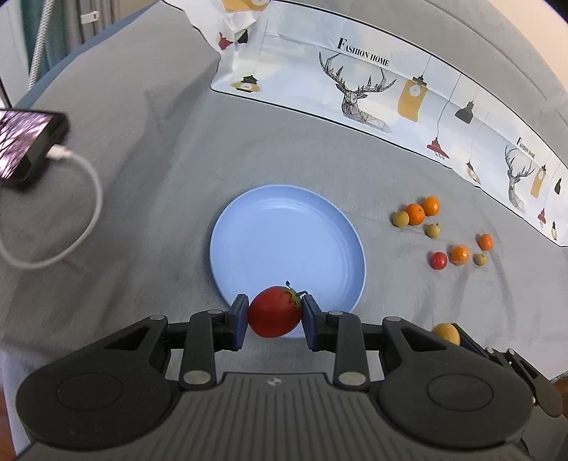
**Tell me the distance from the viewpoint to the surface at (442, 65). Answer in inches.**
Approx. 17.0 in

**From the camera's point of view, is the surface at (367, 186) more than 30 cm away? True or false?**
True

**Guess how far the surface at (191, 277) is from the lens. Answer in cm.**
Approx. 28.7 cm

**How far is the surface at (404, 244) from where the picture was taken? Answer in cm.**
Approx. 39.3 cm

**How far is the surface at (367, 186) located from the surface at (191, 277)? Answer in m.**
Approx. 0.314 m

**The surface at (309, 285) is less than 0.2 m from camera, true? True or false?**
False

